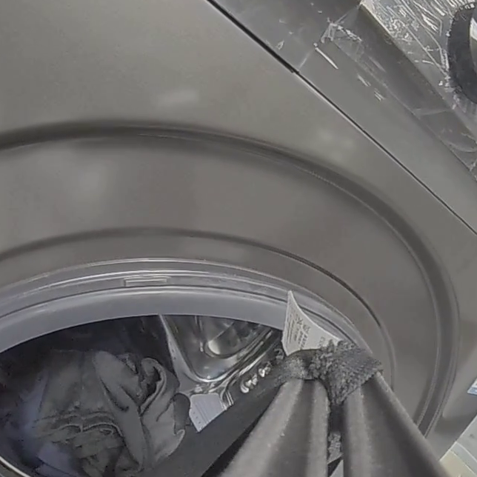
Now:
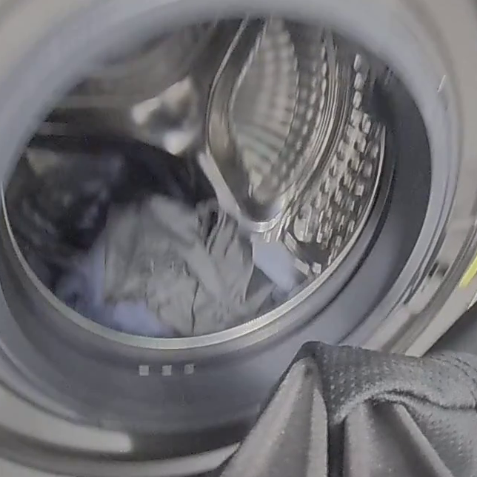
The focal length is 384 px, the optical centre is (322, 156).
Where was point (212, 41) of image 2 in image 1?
hidden
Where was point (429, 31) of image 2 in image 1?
[364, 314]
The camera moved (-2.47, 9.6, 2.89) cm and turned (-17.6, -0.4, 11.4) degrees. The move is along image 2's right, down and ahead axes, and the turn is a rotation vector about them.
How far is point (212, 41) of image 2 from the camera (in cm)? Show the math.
Match in image 1: hidden, so can't triangulate
Depth by eye ≈ 43.0 cm
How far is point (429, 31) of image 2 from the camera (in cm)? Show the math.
Match in image 1: (364, 314)
Lens distortion: too large to triangulate
Depth by eye ≈ 22.5 cm
